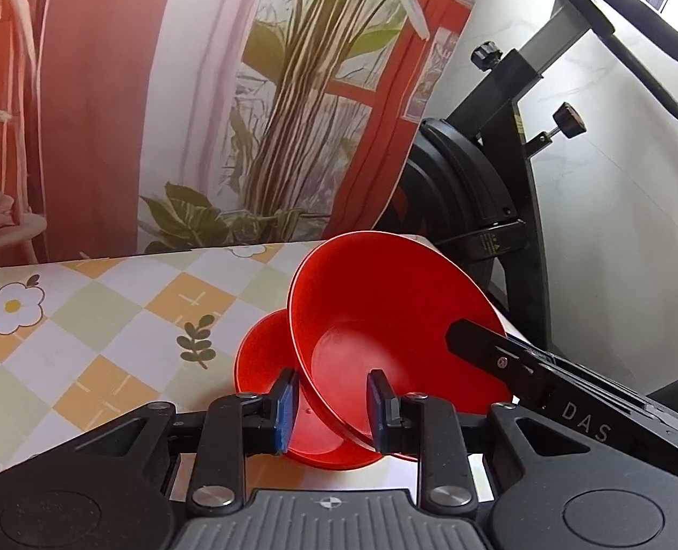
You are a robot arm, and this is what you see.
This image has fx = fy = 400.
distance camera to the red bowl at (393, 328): 21.3 centimetres
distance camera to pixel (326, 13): 36.1 centimetres
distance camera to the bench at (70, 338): 24.6 centimetres
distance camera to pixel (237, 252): 37.9 centimetres
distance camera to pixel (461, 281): 20.1 centimetres
